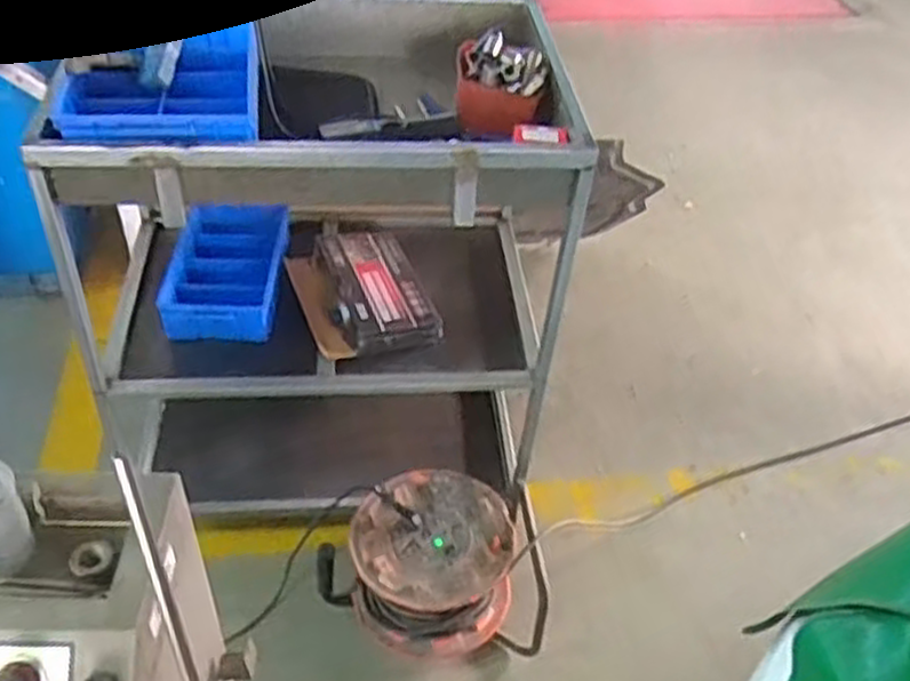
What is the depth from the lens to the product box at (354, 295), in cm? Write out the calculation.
Edge pixels: (335, 231), (383, 353)
Real span across the line of sight ≈ 25.8 cm
Apparent span = √((383 - 335)² + (353 - 231)²) = 131 px
Focal length ≈ 880 px
Depth = focal length × real span / apparent span = 880 × 25.8 / 131 = 173.3 cm
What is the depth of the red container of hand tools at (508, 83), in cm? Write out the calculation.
Edge pixels: (499, 28), (499, 138)
Real span across the line of sight ≈ 18.6 cm
Apparent span = 138 - 28 = 110 px
Depth = focal length × real span / apparent span = 880 × 18.6 / 110 = 148.8 cm
